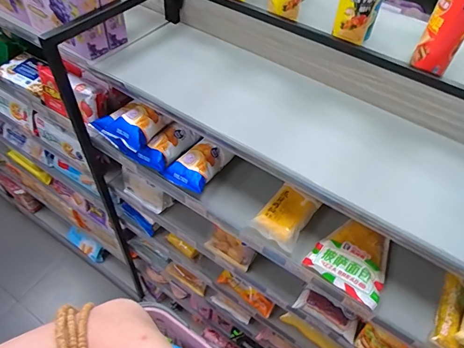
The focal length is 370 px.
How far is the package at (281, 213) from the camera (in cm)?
72.5
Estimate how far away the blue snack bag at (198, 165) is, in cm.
78.4
